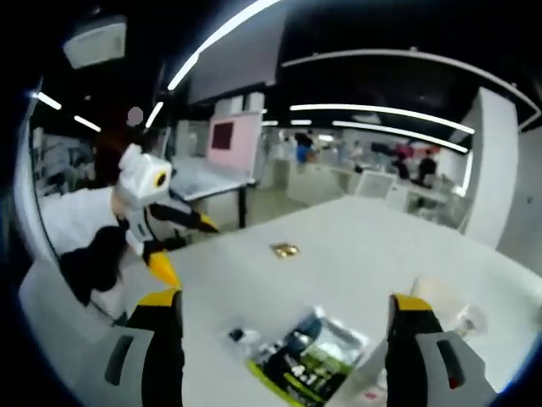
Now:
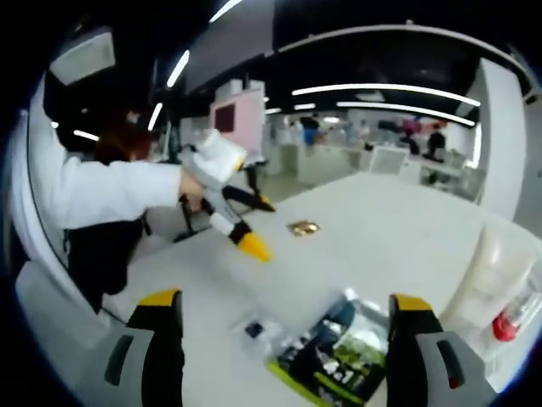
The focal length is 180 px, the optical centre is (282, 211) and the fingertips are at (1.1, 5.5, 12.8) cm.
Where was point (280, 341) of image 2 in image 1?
[258, 346]
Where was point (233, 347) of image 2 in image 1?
[218, 348]
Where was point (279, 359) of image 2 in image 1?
[256, 361]
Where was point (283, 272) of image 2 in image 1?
[263, 288]
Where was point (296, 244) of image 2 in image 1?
[277, 264]
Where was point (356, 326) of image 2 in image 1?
[321, 338]
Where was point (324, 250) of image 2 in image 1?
[302, 271]
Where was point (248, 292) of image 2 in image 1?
[232, 303]
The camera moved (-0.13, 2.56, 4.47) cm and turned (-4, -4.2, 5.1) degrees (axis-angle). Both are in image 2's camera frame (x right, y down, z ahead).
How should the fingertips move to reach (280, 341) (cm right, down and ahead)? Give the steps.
In image 1: (258, 346)
Lens distortion: too large to triangulate
Estimated depth ≈ 17.6 cm
Right of the camera ≈ -0.2 cm
Down from the camera ≈ 15.7 cm
Offset = (right, down, depth) - fingertips = (-0.2, 15.7, 17.6) - (1.1, 5.5, 12.8) = (-1.3, 10.2, 4.8) cm
Between the fingers? no
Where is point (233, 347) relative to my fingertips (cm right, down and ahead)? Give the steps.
In image 1: (218, 348)
Lens distortion: too large to triangulate
Estimated depth ≈ 16.6 cm
Right of the camera ≈ -5.9 cm
Down from the camera ≈ 16.4 cm
Offset = (right, down, depth) - fingertips = (-5.9, 16.4, 16.6) - (1.1, 5.5, 12.8) = (-7.0, 10.9, 3.8) cm
Between the fingers? no
